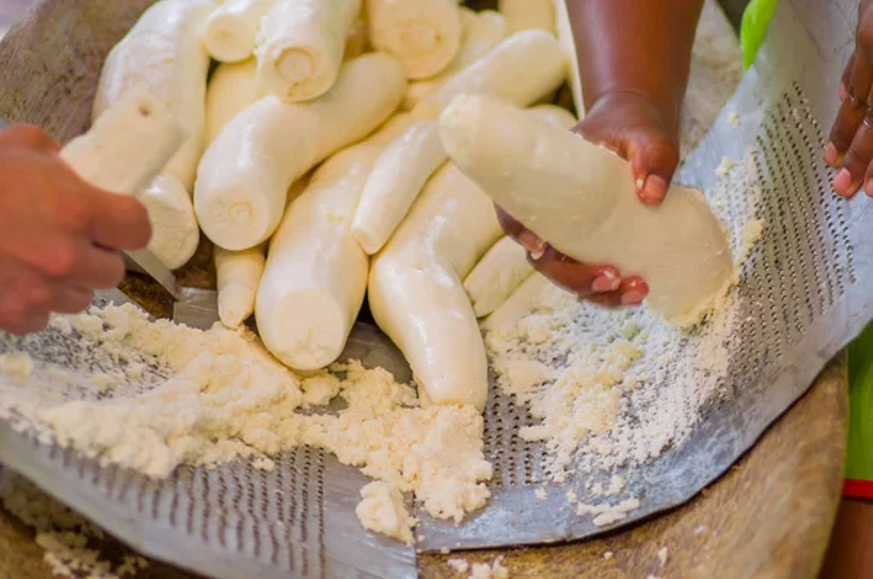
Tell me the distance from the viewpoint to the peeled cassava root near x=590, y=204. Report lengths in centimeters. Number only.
66.0
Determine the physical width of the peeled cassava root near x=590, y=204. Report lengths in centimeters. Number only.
5.7
